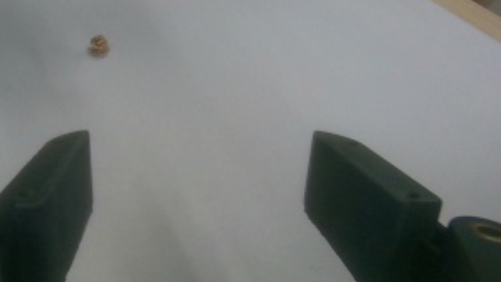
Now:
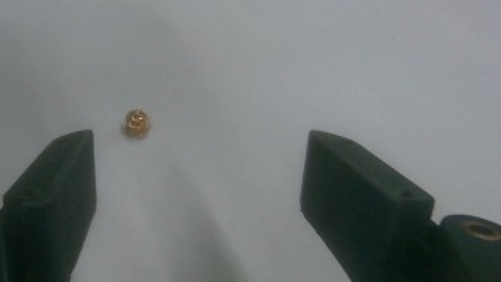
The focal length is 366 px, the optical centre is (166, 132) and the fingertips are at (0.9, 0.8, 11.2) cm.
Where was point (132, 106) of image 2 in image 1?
[96, 34]
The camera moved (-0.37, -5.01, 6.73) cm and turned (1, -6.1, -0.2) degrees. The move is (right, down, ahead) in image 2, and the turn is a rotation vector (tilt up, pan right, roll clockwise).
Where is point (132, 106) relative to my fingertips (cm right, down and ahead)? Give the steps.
Same point in image 1: (96, 34)
Lens distortion: small
With the camera's turn undone = (96, 34) rotated by (-1, 6.1, 0.2) degrees = (136, 42)
Parallax in y = 42 − 106 = -64 px
Pixels from centre = 42 − 132 = -90 px
Depth = (focal length × move down − pixels from centre × move ahead) ÷ parallax = (366 × (-5.01) − (-90) × 6.73) ÷ (-64) = (-1833.66 − (-605.7)) ÷ (-64) = -1227.96 ÷ (-64) = 19.2 cm
Right of the camera = (x − centre x) × depth ÷ focal length = (132 − 166) × 19.2 ÷ 366 = -1.8 cm
Down from the camera = (y − centre y) × depth ÷ focal length = (106 − 132) × 19.2 ÷ 366 = -1.4 cm
Offset = (right, down, depth) − fingertips = (-1.8, -1.4, 19.2) − (0.9, 0.8, 11.2) = (-2.7, -2.2, 8.0) cm
Would the fingertips close on that exact spot? no
